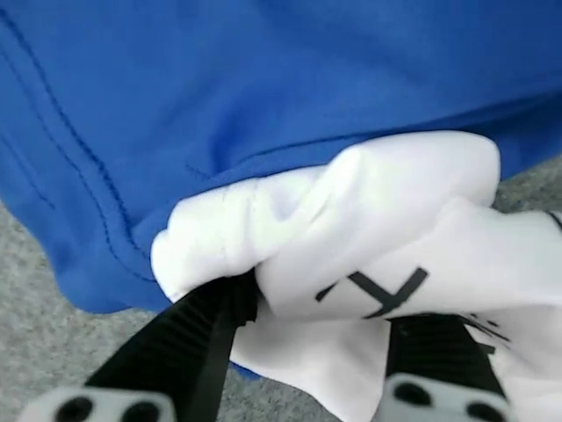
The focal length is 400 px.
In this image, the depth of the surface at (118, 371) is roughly 85 millimetres.
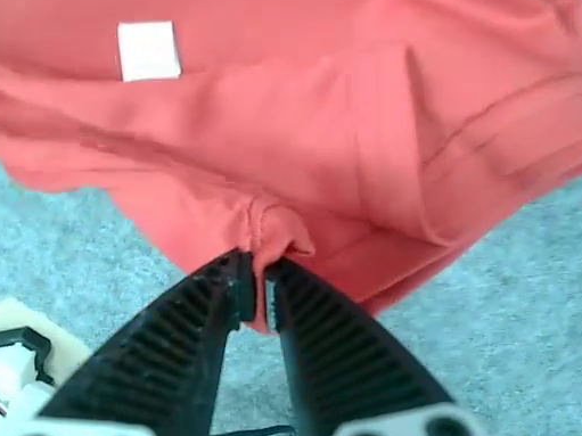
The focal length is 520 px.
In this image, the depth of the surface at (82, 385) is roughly 87 millimetres.
